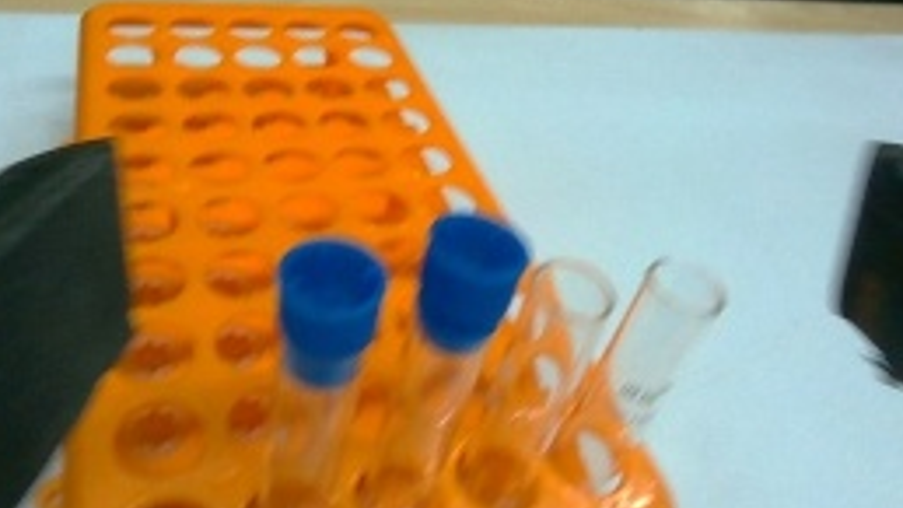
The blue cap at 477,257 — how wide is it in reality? About 1.4 cm.
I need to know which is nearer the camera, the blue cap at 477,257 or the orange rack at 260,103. The blue cap.
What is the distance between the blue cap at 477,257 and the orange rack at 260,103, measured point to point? About 16.1 cm.
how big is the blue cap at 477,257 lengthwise About 2.2 cm.
